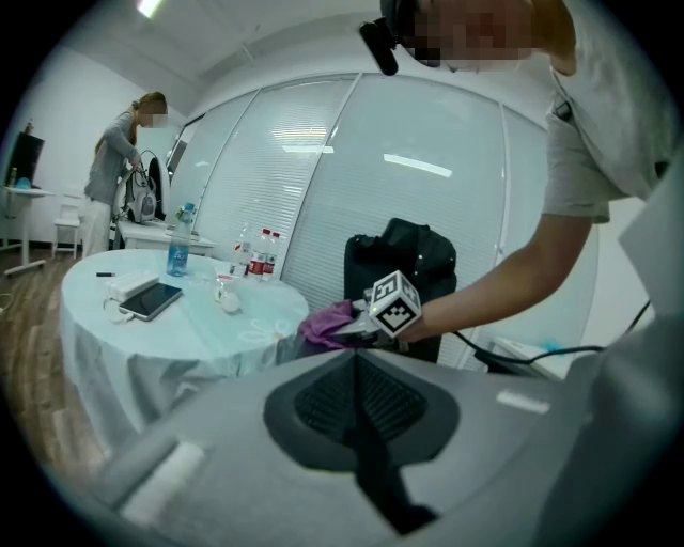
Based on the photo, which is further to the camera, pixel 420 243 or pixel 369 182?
pixel 369 182

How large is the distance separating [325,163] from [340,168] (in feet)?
0.348

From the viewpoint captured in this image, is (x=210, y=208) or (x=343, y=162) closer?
(x=343, y=162)

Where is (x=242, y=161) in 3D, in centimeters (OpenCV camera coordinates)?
(-86.3, -89.8, 100.9)

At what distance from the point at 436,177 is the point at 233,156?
1580 millimetres

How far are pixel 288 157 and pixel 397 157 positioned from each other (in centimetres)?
70.8

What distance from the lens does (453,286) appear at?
67.6 centimetres

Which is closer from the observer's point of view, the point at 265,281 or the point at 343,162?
the point at 265,281

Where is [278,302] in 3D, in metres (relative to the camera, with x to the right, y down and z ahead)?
(-0.235, 0.100, 0.507)

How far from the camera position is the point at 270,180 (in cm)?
94.0

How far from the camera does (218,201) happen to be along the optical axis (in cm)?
104.9

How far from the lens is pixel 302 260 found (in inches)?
34.95

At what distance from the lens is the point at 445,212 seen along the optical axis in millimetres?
741

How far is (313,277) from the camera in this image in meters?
0.875

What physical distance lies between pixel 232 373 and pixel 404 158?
1113mm

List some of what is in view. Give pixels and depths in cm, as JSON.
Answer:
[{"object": "cloth", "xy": [326, 324], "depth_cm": 30.5}]

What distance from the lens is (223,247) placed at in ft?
3.353

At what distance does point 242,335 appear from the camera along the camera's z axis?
0.272m
